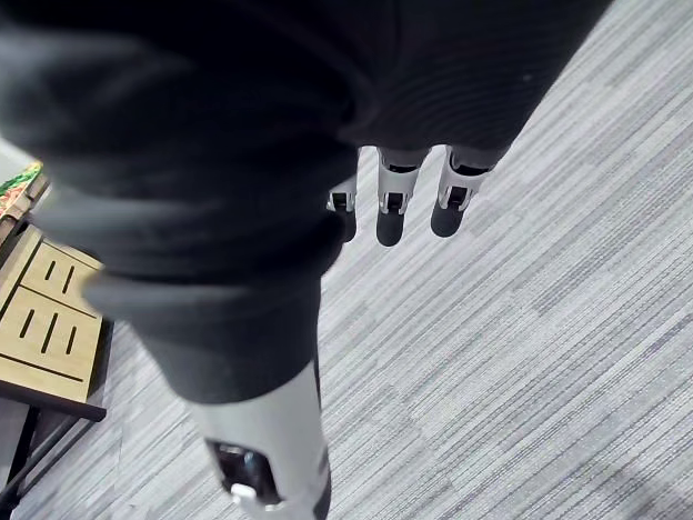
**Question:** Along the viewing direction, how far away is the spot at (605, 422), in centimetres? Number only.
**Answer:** 48.3

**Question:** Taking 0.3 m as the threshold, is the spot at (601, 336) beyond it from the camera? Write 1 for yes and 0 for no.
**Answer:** 1

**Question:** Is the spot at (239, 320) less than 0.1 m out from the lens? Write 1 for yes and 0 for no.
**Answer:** 1

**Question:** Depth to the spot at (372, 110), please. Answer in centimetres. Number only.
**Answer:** 6.9

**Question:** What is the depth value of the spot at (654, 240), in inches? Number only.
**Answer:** 22.8

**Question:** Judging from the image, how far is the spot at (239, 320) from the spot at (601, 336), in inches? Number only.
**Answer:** 25.9

